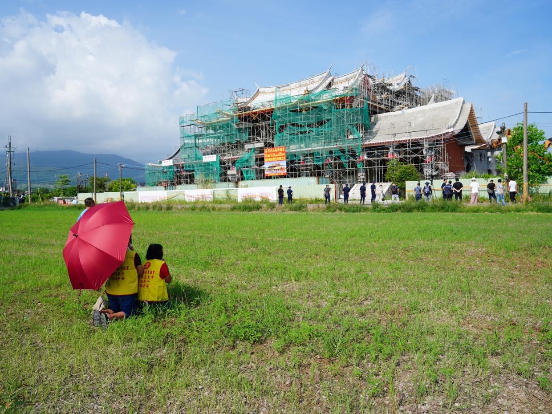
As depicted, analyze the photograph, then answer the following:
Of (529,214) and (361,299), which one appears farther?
(529,214)

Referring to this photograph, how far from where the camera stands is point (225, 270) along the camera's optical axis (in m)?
7.03

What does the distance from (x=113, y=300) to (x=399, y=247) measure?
6316 millimetres

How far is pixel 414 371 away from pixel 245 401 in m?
1.43

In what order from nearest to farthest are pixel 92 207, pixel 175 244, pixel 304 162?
pixel 92 207, pixel 175 244, pixel 304 162

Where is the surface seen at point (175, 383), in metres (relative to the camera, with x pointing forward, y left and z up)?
(3.19, 0.82, -1.45)

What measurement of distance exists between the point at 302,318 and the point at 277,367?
3.62ft

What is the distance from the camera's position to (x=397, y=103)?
47.7 metres

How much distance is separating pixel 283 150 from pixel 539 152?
2405cm

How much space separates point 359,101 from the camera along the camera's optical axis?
40670mm

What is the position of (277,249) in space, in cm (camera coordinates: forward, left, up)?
(909, -3, -100)

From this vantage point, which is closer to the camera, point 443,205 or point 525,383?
point 525,383

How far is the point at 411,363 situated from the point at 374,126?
41.5 meters

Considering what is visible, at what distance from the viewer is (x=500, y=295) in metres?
5.06

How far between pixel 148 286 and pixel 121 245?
2.52 feet

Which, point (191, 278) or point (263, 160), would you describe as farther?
point (263, 160)

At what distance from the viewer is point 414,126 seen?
39.0 m

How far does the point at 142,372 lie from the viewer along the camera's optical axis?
3.41m

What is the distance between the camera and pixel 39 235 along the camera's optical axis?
13.6m

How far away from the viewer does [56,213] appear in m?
29.8

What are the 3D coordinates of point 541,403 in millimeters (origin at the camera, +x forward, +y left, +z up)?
(2787, -1932, -1426)

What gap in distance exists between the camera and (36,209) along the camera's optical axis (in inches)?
1462

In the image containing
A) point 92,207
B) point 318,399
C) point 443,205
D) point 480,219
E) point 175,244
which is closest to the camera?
point 318,399
